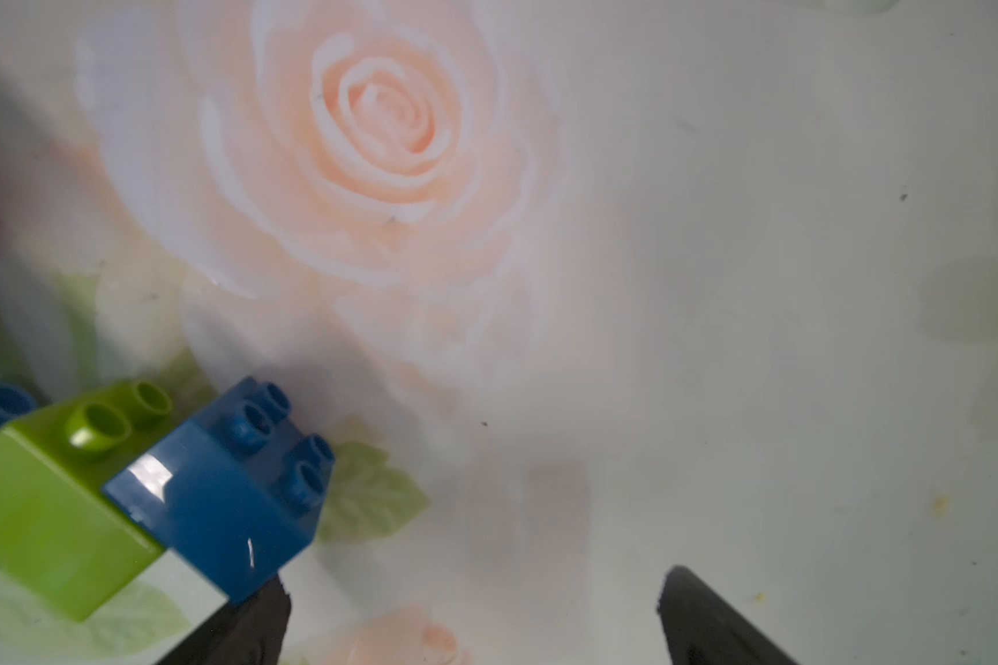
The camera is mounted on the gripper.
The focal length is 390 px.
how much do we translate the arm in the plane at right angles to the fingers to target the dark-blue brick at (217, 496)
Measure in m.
0.050 metres left / 0.033 metres up
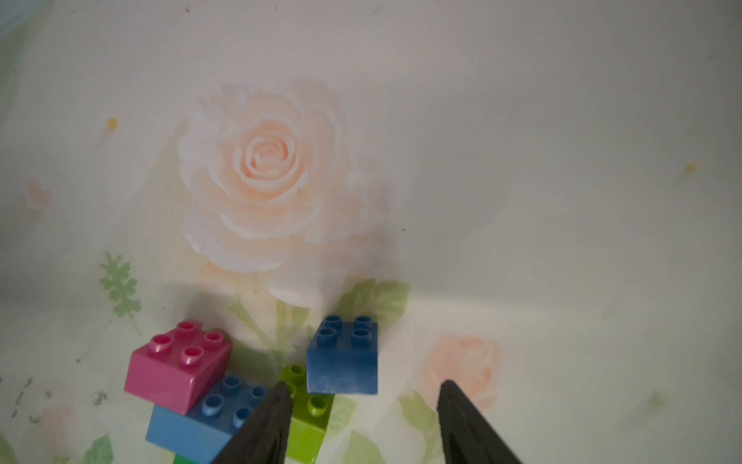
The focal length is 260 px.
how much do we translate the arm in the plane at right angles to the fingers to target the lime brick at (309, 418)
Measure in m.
0.028 metres left / 0.043 metres down
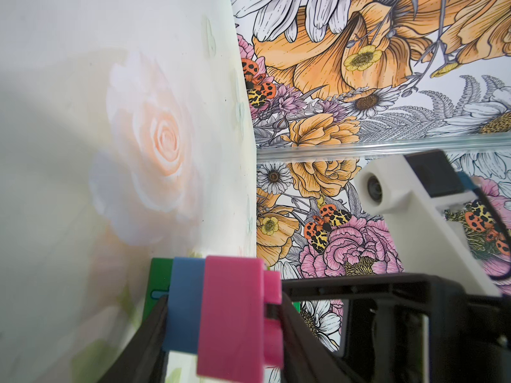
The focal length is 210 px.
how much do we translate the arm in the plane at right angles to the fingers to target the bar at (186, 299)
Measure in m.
0.014 metres left / 0.016 metres up
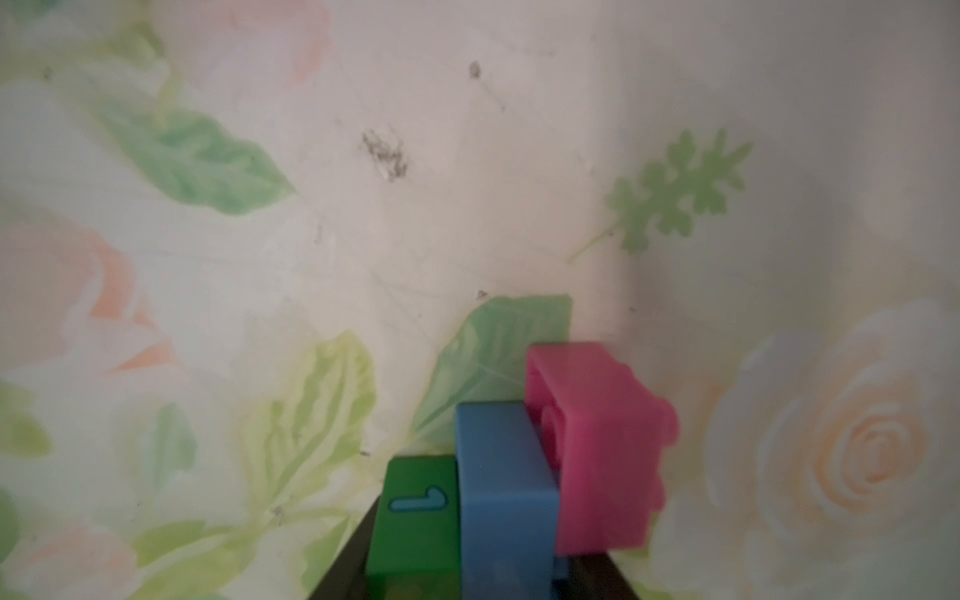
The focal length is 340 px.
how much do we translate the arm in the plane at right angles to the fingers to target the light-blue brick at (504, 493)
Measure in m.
0.006 metres right / 0.029 metres up
